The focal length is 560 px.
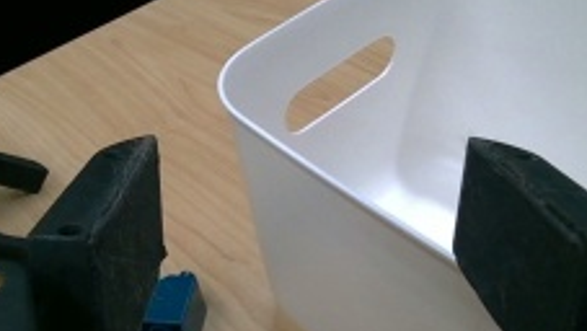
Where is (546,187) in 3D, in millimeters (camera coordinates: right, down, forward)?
(37, 3, 85)

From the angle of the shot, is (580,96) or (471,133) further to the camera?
(471,133)

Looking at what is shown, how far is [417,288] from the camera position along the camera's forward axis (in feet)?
0.56

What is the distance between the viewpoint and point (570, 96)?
0.30 metres

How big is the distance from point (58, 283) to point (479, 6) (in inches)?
11.42

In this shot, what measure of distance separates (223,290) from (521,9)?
0.731 feet

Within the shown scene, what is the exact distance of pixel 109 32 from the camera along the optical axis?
0.57m

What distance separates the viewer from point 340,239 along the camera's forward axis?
0.633ft

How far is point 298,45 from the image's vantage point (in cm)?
25.8

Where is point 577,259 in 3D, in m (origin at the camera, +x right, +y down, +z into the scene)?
(0.036, 0.012, 0.072)

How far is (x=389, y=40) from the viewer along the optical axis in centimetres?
50.7

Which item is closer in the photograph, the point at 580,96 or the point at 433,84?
the point at 580,96

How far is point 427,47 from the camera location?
12.85 inches

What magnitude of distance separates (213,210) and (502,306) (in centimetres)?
29.7

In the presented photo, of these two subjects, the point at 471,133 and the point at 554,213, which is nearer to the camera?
the point at 554,213

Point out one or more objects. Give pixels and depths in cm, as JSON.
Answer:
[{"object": "blue brick", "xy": [171, 314], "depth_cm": 28.1}]

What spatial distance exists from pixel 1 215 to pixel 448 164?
1.018ft

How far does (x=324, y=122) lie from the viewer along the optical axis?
0.30 m
